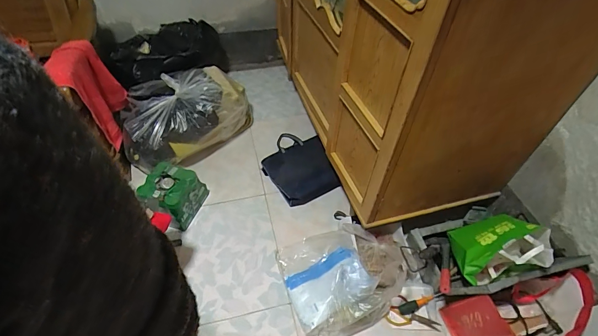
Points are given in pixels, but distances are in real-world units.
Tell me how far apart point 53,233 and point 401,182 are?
0.992 metres

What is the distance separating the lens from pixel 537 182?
113.6 cm

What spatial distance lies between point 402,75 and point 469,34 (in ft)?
0.519

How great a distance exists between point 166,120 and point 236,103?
0.985 ft

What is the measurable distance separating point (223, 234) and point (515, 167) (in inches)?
42.87

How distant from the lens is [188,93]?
140.4 cm

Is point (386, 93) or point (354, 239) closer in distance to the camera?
point (386, 93)

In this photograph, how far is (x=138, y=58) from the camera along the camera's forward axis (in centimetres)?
155.7

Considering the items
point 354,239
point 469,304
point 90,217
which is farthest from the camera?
point 354,239

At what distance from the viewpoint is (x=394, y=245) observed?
1.227 m

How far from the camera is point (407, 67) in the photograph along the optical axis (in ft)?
2.574

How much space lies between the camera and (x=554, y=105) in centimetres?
94.2

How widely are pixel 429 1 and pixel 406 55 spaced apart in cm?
13.6

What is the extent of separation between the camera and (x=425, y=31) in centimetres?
70.3

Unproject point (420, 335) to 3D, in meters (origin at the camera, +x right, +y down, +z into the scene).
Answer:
(0.413, 0.569, 1.140)

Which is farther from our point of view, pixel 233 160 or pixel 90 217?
pixel 233 160

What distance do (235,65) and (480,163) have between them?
4.767 feet

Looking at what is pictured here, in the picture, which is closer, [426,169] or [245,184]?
[426,169]

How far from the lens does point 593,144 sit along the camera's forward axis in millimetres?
962

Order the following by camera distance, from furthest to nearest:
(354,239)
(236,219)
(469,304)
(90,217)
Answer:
(236,219), (354,239), (469,304), (90,217)

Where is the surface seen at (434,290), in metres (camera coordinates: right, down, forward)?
(0.468, 0.423, 1.161)

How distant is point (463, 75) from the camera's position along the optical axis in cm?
77.9

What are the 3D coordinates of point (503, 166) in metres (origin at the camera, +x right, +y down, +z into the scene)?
(0.677, -0.005, 1.108)
